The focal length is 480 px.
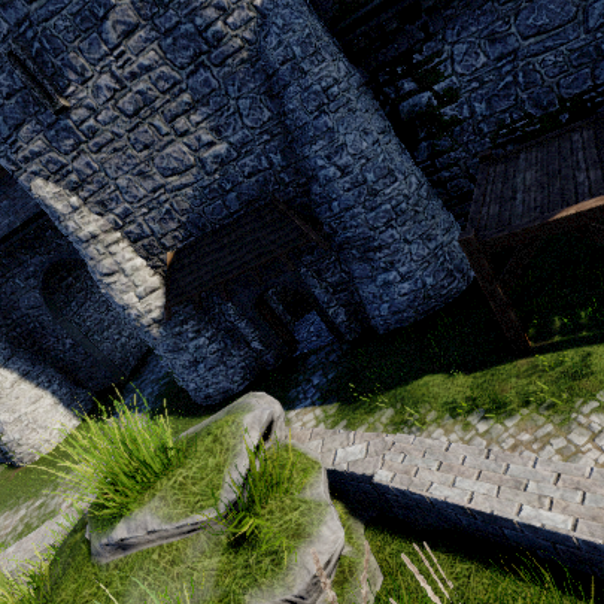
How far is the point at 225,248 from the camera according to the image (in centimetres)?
1448

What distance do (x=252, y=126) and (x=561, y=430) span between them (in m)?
10.1

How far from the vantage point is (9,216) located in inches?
793

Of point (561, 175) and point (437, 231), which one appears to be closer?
point (561, 175)

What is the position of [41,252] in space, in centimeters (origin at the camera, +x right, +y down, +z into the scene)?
(-1087, -213, 2160)

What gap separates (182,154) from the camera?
13.6 metres

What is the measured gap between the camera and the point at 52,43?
1263cm

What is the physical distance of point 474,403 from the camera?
10.2 m

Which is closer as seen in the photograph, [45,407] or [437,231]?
[437,231]

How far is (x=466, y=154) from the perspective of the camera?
13.2 meters

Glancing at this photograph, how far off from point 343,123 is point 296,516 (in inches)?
385

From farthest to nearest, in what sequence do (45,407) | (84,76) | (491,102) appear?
(45,407) > (84,76) > (491,102)

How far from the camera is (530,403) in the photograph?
9.34m

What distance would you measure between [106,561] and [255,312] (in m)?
12.0

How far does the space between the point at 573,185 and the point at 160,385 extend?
61.5 ft

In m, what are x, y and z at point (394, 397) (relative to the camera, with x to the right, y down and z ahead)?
(2.38, 2.38, 11.84)

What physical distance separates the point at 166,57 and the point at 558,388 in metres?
11.9

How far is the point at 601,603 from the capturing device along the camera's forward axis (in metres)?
2.90

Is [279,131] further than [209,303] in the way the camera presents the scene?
No

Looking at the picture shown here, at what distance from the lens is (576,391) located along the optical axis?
8.83 metres

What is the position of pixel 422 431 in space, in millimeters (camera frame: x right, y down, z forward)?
(2799, 2936, 10676)

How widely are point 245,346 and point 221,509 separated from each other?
43.7 feet

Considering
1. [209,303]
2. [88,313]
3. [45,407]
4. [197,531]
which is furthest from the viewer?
[88,313]
